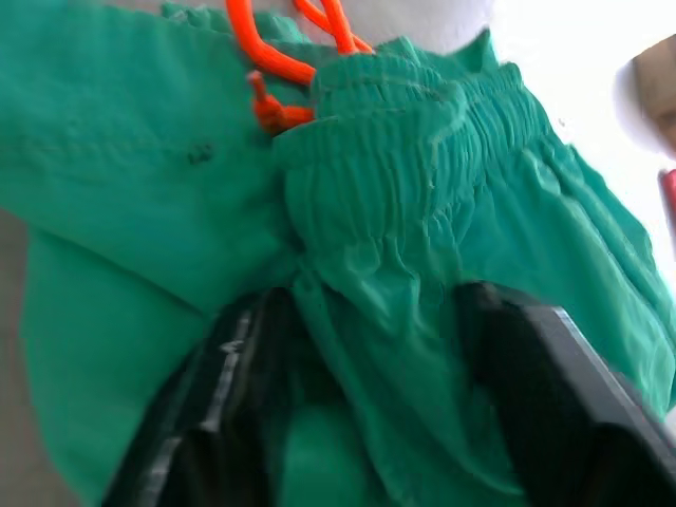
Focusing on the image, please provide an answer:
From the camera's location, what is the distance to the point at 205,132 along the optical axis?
0.10 metres

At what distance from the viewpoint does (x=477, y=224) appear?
0.11 metres

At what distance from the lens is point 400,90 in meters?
0.09

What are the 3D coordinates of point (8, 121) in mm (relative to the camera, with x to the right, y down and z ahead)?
(-64, -25, 78)

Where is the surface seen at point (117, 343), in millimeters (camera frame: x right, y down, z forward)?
(-42, 17, 78)

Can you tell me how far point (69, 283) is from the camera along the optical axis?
0.257ft

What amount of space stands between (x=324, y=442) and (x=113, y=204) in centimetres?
6.4

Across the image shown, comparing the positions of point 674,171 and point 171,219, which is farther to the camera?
point 674,171

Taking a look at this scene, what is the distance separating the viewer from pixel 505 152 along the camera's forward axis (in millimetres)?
123

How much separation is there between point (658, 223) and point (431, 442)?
0.32 m

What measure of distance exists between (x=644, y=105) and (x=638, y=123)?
0.05 meters

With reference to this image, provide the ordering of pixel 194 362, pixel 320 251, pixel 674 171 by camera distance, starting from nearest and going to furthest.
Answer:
1. pixel 194 362
2. pixel 320 251
3. pixel 674 171

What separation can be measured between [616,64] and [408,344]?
1.430ft

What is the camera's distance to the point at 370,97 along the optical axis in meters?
0.09

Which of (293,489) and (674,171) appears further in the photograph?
(674,171)

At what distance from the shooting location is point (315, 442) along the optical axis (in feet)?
0.27

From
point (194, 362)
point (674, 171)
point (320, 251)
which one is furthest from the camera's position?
point (674, 171)

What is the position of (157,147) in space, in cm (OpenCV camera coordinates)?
(-4.0, -2.4, 9.1)

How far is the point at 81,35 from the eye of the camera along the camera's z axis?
92 mm

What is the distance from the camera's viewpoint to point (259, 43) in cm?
10.5

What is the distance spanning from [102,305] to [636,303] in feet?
0.44

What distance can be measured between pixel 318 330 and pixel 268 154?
4.4 centimetres

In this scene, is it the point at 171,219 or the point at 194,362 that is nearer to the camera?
the point at 194,362
